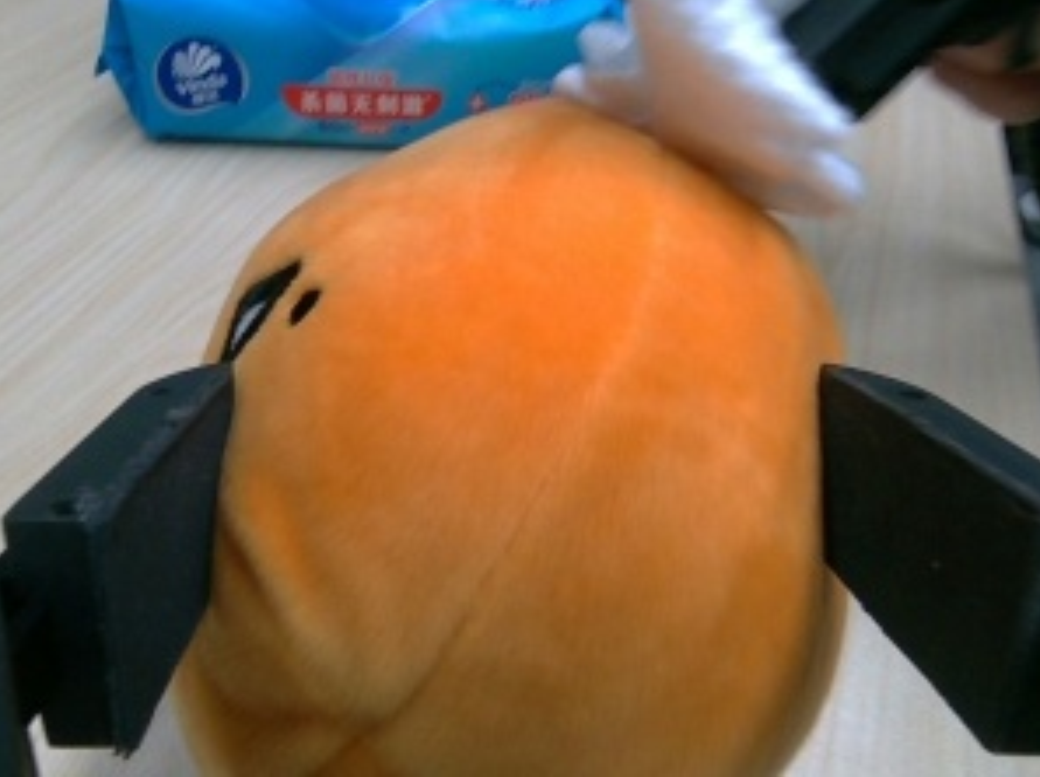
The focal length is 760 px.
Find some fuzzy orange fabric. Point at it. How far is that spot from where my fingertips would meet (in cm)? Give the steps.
Where the fingertips would meet: at (520, 407), depth ≈ 11.4 cm
Fuzzy orange fabric: at (530, 596), depth ≈ 7.1 cm
Ahead = object depth − fingertip depth = 7.1 − 11.4 = -4.3 cm
Right of the fingertips ≈ -0.3 cm
Down from the fingertips ≈ 1.5 cm
Total distance = √(ahead² + right² + down²) = √((-4.3)² + (-0.3)² + 1.5²) = 4.6 cm
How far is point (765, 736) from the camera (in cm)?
7.9
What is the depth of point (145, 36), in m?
0.277
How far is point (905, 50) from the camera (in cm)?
10.7
